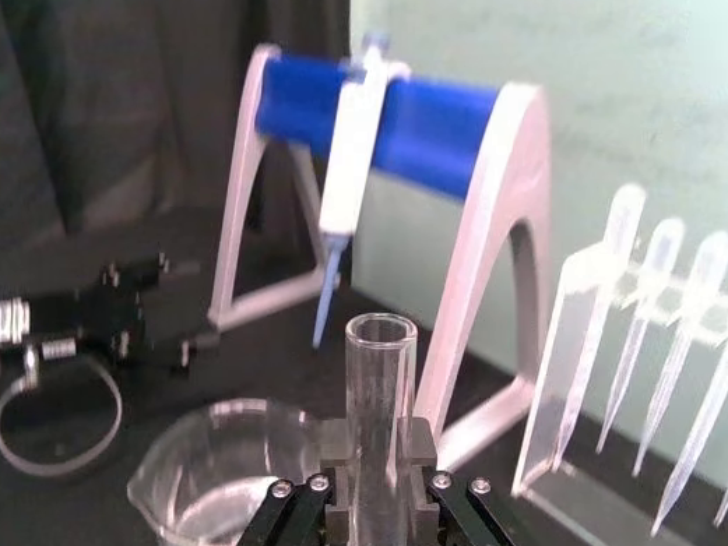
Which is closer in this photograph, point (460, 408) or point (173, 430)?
point (173, 430)

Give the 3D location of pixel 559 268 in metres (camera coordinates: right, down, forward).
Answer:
(0.279, -0.006, 0.804)

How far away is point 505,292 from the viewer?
34.87 inches

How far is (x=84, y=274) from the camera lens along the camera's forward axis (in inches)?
26.74

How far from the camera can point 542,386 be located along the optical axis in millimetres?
362

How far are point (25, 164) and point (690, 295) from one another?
0.751 m

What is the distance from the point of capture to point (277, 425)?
0.309 m

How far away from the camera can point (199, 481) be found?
30.9 centimetres

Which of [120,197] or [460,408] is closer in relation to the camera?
[460,408]

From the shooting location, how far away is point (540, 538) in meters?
0.376

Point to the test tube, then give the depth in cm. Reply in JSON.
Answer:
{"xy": [379, 391], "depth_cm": 13.7}

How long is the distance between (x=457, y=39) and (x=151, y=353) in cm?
62.5

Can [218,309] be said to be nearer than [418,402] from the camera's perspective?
No

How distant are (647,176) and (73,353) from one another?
64.7 centimetres

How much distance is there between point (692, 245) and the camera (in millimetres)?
666

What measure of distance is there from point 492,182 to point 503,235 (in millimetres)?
39

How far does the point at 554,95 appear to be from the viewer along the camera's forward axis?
0.717 meters

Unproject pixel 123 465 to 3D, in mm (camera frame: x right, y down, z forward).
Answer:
(-187, 150, 419)
